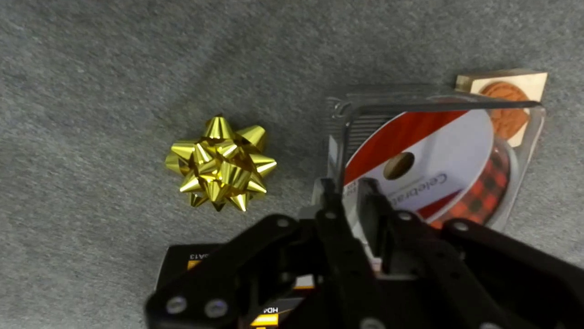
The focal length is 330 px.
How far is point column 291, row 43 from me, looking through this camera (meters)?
About 0.207 meters.

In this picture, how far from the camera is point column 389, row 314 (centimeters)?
About 7.3 centimeters.

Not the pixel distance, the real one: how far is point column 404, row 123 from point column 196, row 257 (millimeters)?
About 182 millimeters.

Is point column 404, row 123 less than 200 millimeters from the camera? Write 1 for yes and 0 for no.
1

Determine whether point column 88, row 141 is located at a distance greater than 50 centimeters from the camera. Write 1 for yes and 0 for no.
0

